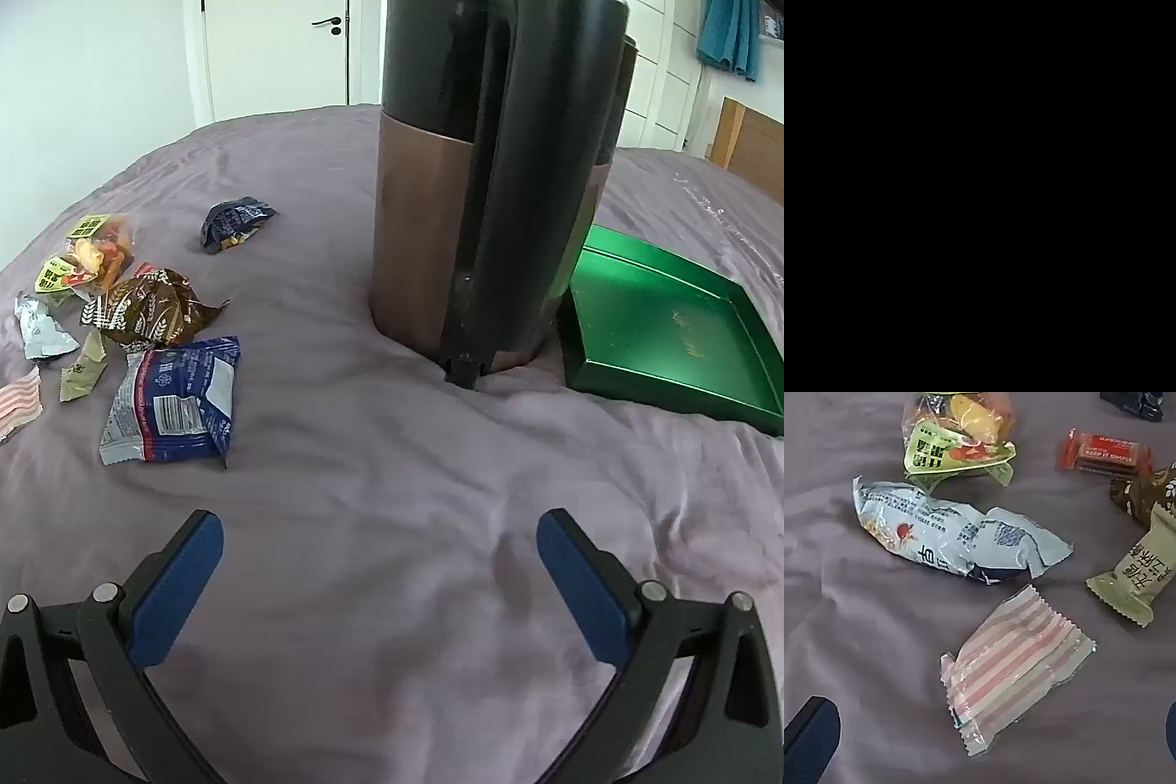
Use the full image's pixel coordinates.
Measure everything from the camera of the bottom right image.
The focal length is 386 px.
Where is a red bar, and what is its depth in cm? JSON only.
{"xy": [1105, 455], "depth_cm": 24.0}
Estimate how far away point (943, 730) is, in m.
0.17
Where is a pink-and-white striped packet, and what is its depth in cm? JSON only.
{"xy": [1012, 667], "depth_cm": 17.2}
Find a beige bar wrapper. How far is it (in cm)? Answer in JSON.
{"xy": [1149, 567], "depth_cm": 18.0}
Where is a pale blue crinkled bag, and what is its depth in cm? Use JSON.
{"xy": [949, 536], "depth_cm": 20.5}
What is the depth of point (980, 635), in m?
0.18
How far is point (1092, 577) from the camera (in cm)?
20.4
